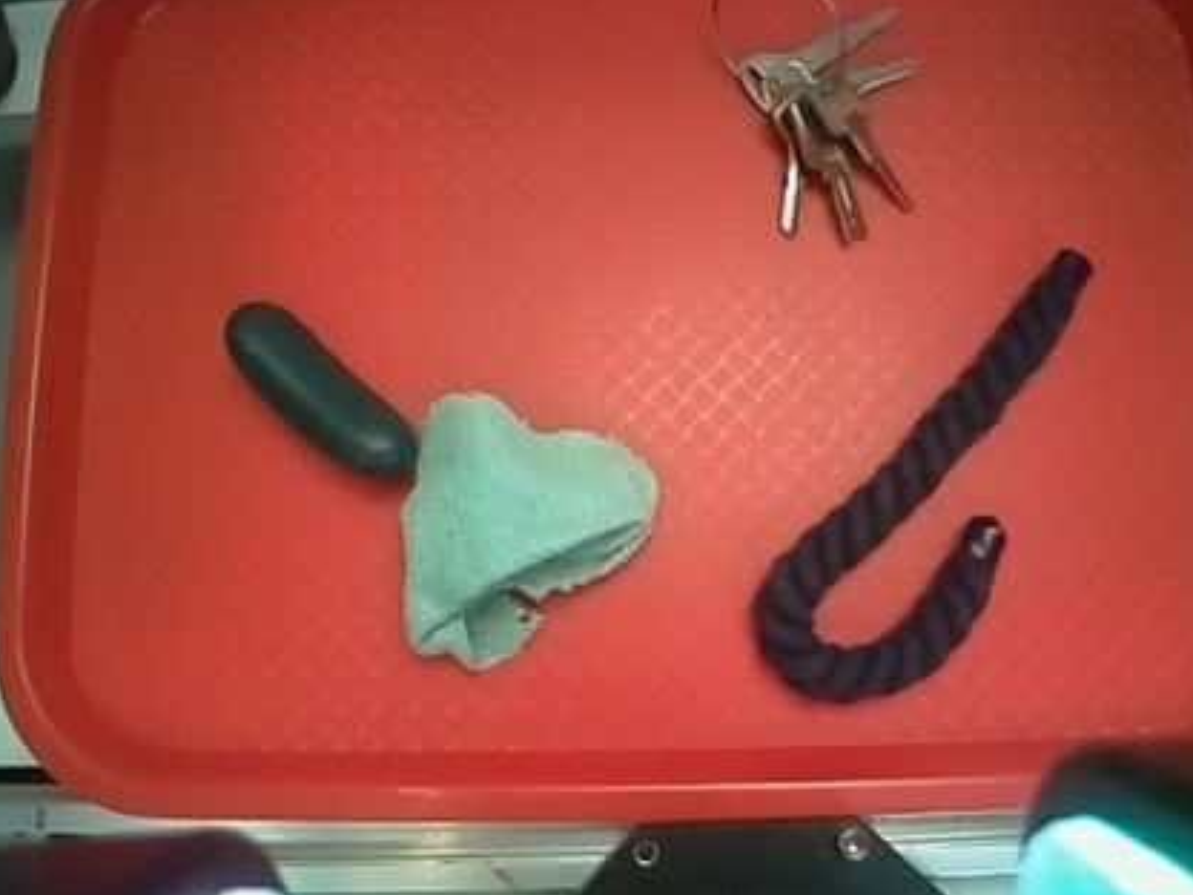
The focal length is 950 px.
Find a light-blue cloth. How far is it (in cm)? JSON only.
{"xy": [523, 520], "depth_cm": 25.9}
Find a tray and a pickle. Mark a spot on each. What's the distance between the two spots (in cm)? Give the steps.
Tray: pixel (379, 93), depth: about 30.2 cm
Pickle: pixel (314, 380), depth: about 27.5 cm
Gap across the image: about 9.8 cm
Depth gap = 30.2 - 27.5 = 2.7 cm
Total distance = sqrt(gap across the image^2 + depth gap^2) = sqrt(9.8^2 + 2.7^2) = 10.2 cm
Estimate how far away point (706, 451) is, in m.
0.29
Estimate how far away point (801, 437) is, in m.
0.29
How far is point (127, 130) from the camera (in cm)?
29.9
